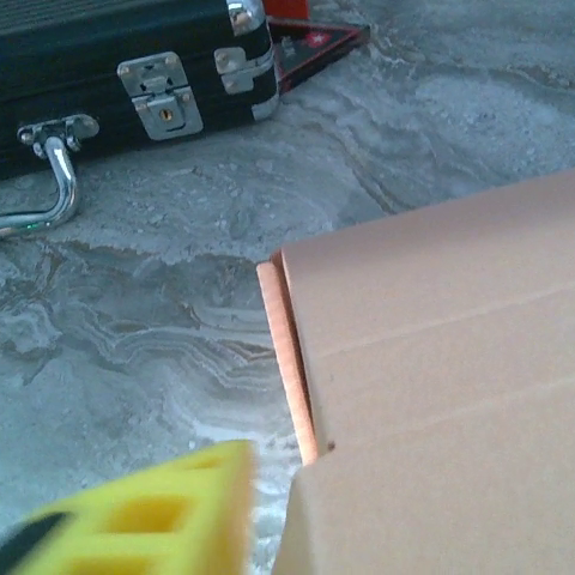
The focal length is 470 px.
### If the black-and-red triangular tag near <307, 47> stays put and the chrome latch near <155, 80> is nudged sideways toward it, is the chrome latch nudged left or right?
right

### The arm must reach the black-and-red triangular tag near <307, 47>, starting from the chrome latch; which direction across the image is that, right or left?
right

